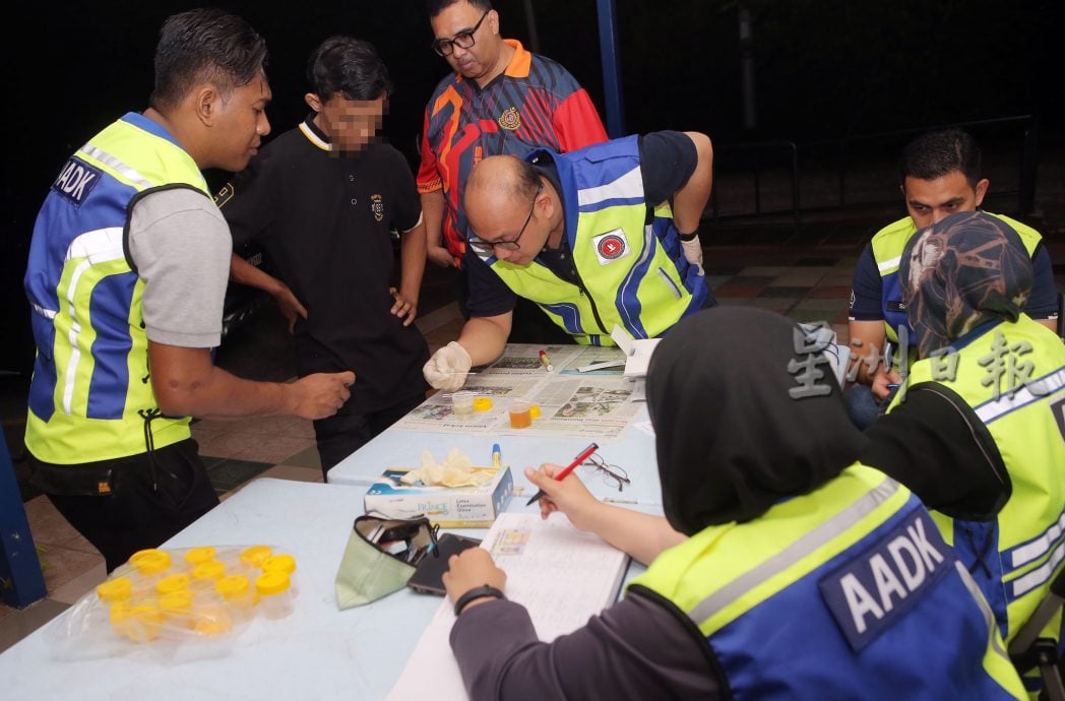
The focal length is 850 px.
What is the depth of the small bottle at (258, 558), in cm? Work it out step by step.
Edges: (240, 554), (272, 554)
Physical size ≈ 5.3 cm
Size in the image = 272 - 240 = 32 px
Depth = focal length · physical size / size in the image = 850 · 5.3 / 32 = 140.8 cm
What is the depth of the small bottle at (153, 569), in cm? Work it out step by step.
Edges: (129, 563), (172, 563)
Physical size ≈ 6.8 cm
Size in the image = 172 - 129 = 43 px
Depth = focal length · physical size / size in the image = 850 · 6.8 / 43 = 134.4 cm
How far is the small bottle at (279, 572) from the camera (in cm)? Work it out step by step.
Edges: (276, 553), (276, 594)
Physical size ≈ 6.6 cm
Size in the image = 594 - 553 = 41 px
Depth = focal length · physical size / size in the image = 850 · 6.6 / 41 = 136.8 cm
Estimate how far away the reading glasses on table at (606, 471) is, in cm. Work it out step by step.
Edges: (587, 458), (629, 485)
Physical size ≈ 9.5 cm
Size in the image = √((629 - 587)² + (485 - 458)²) = 50 px
Depth = focal length · physical size / size in the image = 850 · 9.5 / 50 = 161.5 cm
